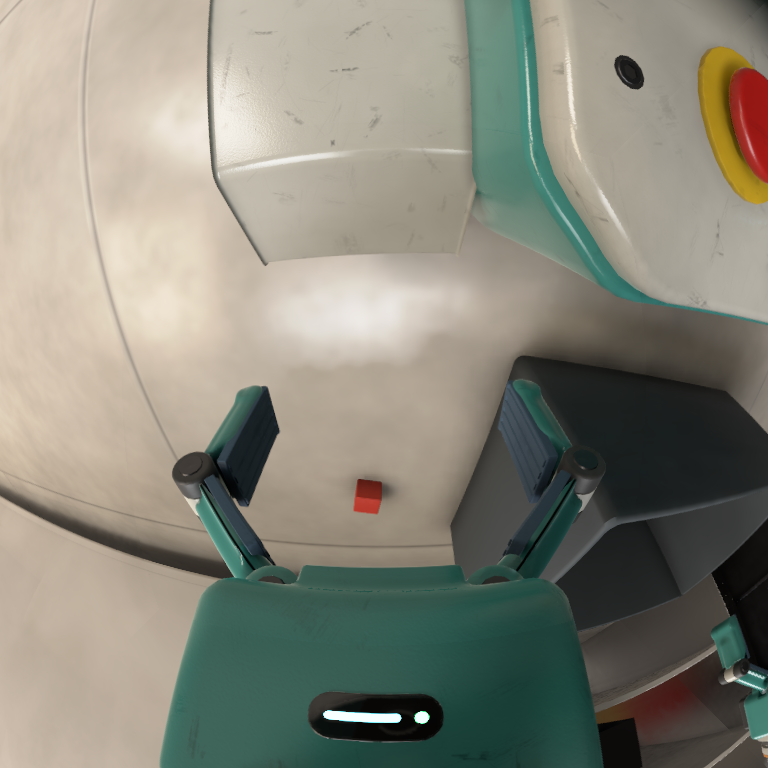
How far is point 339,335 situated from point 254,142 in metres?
0.218

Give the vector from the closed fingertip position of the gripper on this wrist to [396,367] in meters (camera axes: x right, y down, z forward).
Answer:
(0.011, -0.025, 0.190)

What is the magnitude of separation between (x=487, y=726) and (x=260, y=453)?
4.46 inches

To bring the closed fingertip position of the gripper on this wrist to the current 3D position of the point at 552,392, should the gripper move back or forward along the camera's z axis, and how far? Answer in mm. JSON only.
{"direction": "forward", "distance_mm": 119}

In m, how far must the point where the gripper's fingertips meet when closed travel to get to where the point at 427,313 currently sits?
0.179

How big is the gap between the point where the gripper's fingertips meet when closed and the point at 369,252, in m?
0.081

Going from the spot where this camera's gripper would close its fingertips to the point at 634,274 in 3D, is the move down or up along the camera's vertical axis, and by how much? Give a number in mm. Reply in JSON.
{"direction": "up", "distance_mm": 36}

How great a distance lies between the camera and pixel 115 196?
221mm

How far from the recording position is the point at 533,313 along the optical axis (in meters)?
0.291

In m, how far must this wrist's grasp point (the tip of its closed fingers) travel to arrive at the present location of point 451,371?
0.204

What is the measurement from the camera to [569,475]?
84 millimetres

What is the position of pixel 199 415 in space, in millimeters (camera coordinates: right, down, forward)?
(-228, 39, 367)

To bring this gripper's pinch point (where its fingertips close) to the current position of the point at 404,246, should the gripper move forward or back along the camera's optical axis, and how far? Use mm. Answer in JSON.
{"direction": "forward", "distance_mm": 20}

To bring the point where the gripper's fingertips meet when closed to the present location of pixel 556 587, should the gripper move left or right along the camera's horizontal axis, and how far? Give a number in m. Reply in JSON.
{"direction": "right", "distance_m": 0.030}

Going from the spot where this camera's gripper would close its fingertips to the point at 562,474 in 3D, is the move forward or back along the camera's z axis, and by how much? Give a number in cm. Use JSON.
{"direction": "back", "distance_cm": 5.2}

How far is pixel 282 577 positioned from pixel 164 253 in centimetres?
32.4

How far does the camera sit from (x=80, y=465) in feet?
1.491

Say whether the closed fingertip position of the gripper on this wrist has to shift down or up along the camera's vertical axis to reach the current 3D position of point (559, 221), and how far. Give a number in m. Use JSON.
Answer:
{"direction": "up", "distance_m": 0.049}

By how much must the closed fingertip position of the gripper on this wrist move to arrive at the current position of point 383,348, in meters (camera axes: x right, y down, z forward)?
(-0.002, -0.043, 0.179)

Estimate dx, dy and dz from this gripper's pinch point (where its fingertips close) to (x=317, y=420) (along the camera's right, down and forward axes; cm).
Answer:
(-7.5, 3.1, 22.9)
